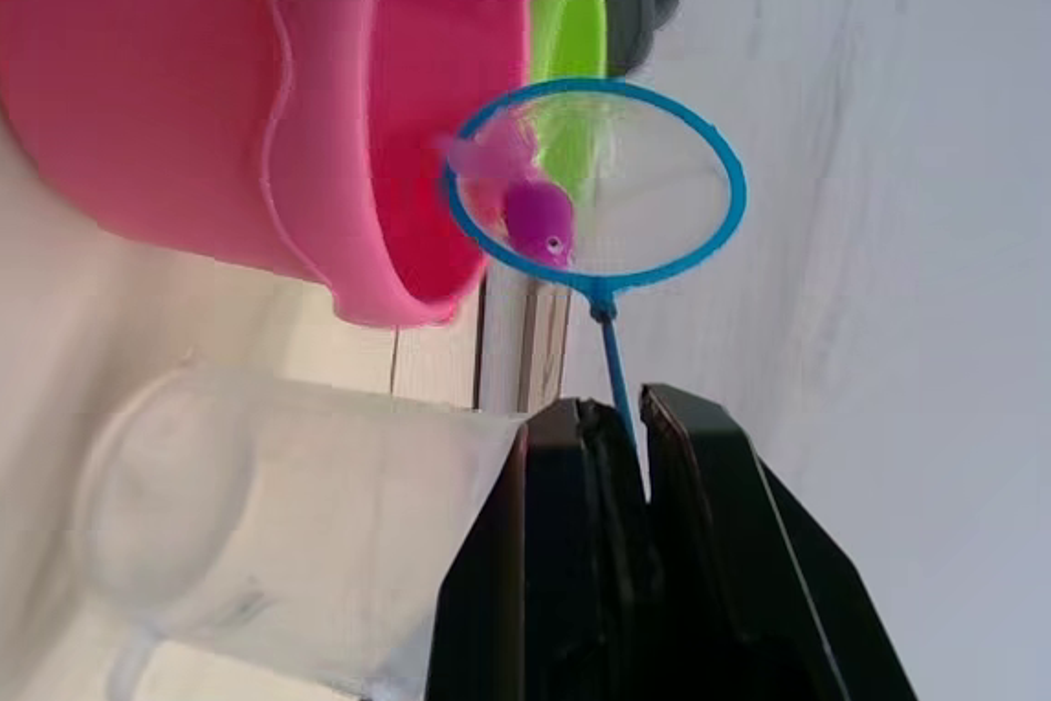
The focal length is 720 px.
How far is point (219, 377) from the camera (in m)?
0.239
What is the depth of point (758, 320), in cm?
62.9
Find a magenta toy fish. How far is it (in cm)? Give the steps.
Location: (536, 217)
Edges: (480, 130), (559, 267)
Size in the image = √((559 - 480)² + (267 - 130)²) = 158 px
Physical size ≈ 3.6 cm
Distance = focal length × physical size / size in the image = 720 × 3.6 / 158 = 16.4 cm
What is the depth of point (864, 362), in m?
0.616
